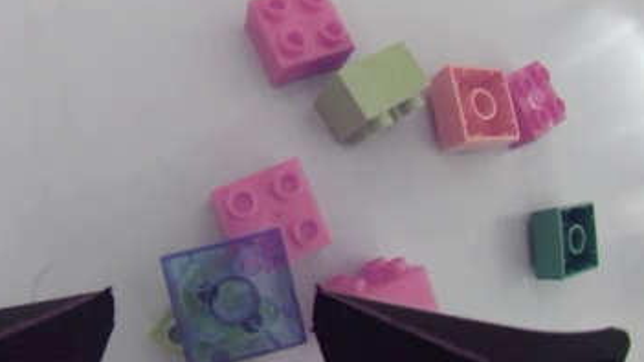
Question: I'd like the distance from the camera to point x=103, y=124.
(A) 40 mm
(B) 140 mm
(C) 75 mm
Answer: B

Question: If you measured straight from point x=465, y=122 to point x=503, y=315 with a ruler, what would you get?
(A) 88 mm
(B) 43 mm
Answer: A

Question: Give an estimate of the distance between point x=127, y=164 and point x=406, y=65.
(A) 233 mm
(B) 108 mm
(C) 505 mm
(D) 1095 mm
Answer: B

